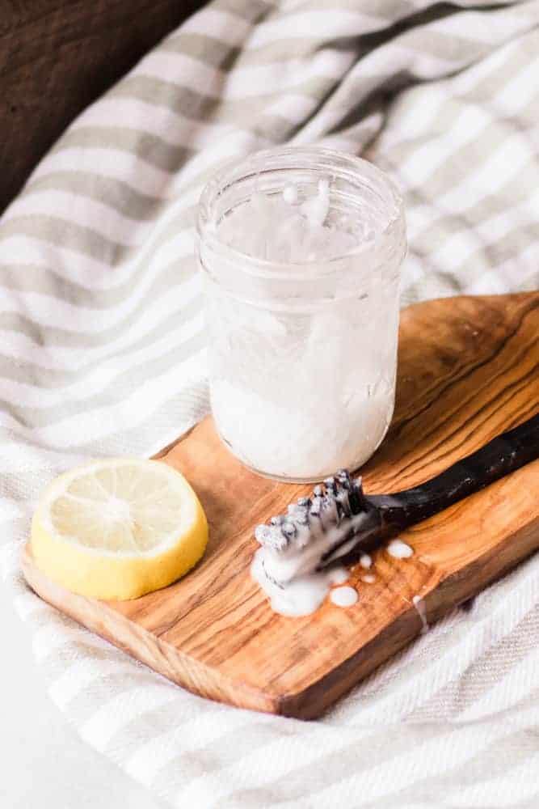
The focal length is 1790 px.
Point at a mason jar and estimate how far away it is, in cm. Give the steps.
Position in the image: (301, 316)
Opposite edges: (301, 146), (301, 481)
Size in the image = 481 − 146 = 335 px
Real size ≈ 11.3 cm
Depth = focal length × real size / size in the image = 1790 × 11.3 / 335 = 60.4 cm
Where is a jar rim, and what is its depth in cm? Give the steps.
Position in the image: (296, 163)
Opposite edges: (196, 217), (398, 191)
Size in the image = √((398 − 196)² + (217 − 191)²) = 204 px
Real size ≈ 7.0 cm
Depth = focal length × real size / size in the image = 1790 × 7.0 / 204 = 61.4 cm
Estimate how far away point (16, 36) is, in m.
0.759
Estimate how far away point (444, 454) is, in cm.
64.0
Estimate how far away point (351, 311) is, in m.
0.590
